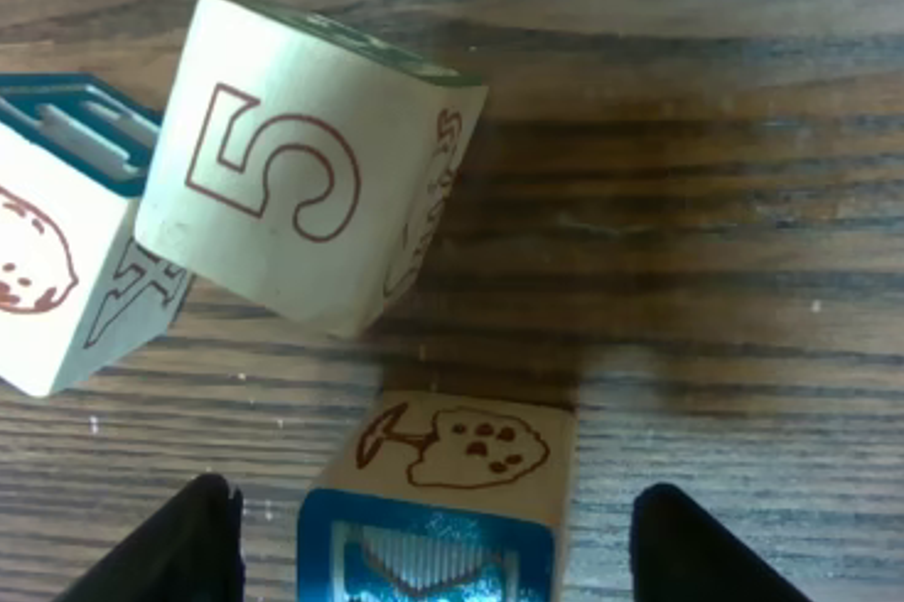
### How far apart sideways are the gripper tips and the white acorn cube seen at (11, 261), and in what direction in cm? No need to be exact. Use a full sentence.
Centering the tool tip on the white acorn cube seen at (11, 261) calls for a sideways translation of 5 centimeters to the left.

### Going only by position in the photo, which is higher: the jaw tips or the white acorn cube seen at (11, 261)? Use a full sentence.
In the photo, the white acorn cube seen at (11, 261) appears higher than the jaw tips.

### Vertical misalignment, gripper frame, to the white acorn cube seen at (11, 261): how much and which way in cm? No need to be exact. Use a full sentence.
In the wrist view, the vertical jog that puts the tool tip in line with the white acorn cube seen at (11, 261) is 3 centimeters up.

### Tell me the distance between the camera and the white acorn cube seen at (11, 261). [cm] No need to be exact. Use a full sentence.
Measured from the camera, the white acorn cube seen at (11, 261) is 10 centimeters away.

